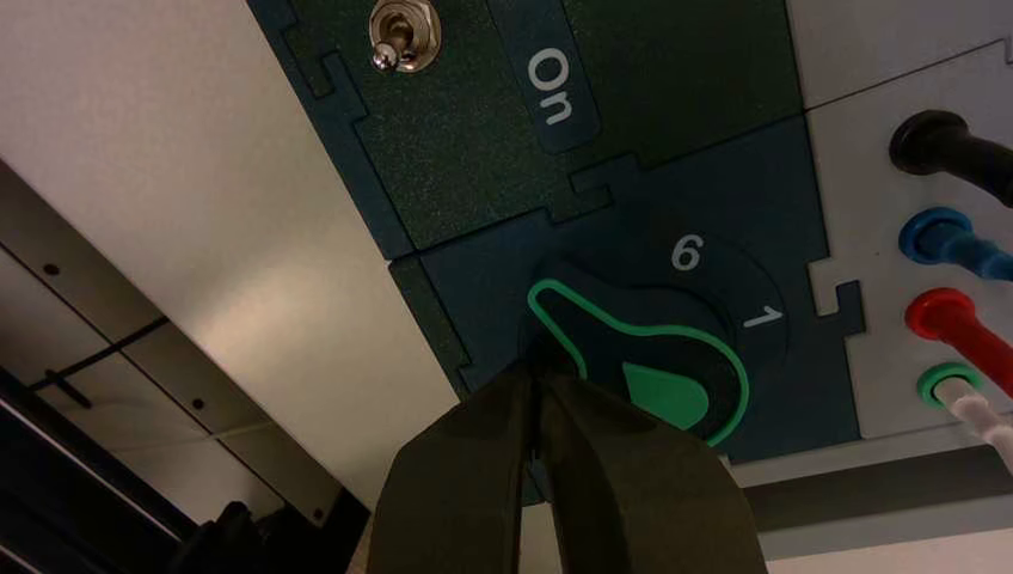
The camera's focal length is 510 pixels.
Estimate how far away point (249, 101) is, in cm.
21.4
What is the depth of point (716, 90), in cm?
11.2
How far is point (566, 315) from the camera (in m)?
0.126
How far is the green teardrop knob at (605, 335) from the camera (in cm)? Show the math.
Real span ≈ 5.9 cm
Edge pixels: (528, 297), (746, 406)
Span in pixels = √((746 - 528)² + (406 - 297)²) = 244 px
Distance = focal length · real span / span in pixels = 510 · 5.9 / 244 = 12.3 cm
